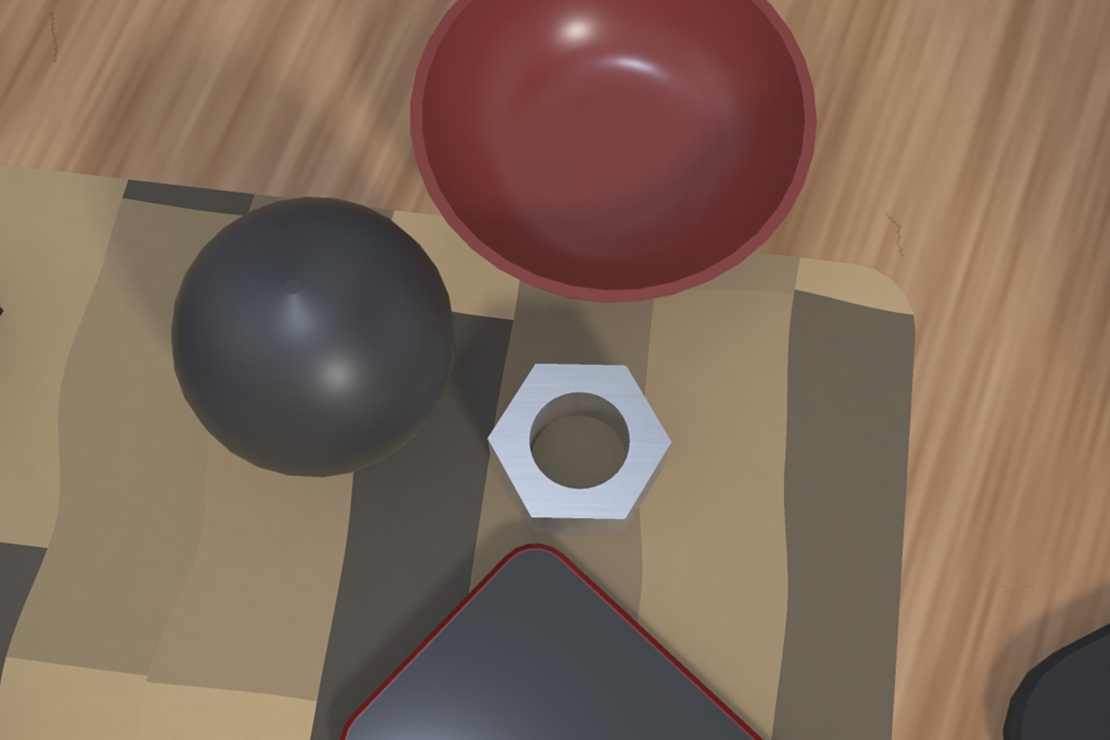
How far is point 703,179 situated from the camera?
415 millimetres

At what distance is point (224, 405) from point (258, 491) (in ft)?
0.172

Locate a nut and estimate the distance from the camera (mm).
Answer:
[590,399], 384 mm

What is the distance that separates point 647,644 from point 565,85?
0.153 metres

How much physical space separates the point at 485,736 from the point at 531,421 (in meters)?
0.076

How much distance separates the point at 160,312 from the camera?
16.06 inches

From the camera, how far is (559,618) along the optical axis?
0.375 metres

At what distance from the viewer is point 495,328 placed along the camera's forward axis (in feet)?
1.333

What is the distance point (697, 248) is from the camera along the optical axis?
1.317ft

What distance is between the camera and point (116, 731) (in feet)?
1.229

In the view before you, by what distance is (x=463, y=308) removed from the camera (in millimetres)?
408

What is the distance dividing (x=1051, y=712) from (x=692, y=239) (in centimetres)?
14.6

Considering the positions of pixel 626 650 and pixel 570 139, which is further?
pixel 570 139

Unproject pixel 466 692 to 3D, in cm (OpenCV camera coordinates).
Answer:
(-2.1, 7.7, 36.9)

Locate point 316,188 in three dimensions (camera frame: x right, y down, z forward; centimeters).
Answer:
(-6.4, -4.9, 41.9)

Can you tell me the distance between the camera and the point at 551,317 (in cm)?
40.7

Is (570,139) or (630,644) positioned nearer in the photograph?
(630,644)

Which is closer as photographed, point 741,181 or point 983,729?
point 983,729
